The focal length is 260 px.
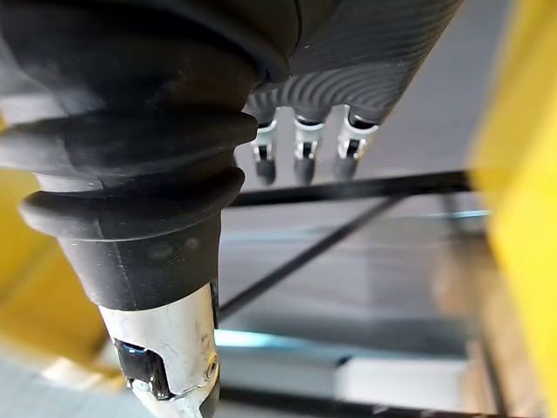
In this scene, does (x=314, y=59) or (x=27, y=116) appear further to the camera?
(x=314, y=59)

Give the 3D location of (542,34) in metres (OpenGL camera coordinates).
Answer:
(0.171, 0.113, -0.173)

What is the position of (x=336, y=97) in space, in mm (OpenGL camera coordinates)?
(21, 40, -97)

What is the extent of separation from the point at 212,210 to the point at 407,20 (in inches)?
2.54

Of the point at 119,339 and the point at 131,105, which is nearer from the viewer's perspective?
the point at 131,105

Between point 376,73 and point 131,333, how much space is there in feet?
0.358

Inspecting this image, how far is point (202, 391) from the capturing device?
0.095 metres

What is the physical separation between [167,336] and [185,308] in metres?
0.011

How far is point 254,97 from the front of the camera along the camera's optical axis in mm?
99

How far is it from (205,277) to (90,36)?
0.214ft

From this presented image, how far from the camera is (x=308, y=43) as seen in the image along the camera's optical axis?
0.225 feet

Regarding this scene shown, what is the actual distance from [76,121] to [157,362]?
76 mm

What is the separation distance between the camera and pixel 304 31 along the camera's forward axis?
6.3 centimetres

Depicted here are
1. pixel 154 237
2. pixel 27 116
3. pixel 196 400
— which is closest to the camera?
pixel 27 116

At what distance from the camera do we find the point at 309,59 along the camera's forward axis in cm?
7.6

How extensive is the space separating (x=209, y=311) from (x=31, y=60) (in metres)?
0.079

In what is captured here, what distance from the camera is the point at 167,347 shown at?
0.274 feet

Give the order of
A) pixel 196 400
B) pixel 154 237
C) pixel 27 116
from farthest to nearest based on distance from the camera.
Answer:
pixel 196 400, pixel 154 237, pixel 27 116

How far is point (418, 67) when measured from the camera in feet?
0.273

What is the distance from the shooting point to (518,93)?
0.668ft

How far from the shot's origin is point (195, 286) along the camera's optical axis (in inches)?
3.20

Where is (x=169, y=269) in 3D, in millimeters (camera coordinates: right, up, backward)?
(-31, -17, -73)
